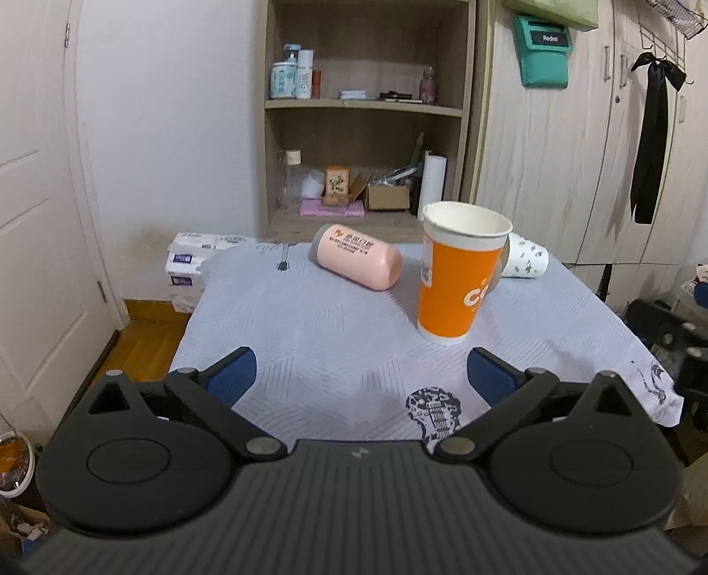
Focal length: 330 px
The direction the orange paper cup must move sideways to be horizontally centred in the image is left.
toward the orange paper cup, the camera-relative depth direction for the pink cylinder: closer
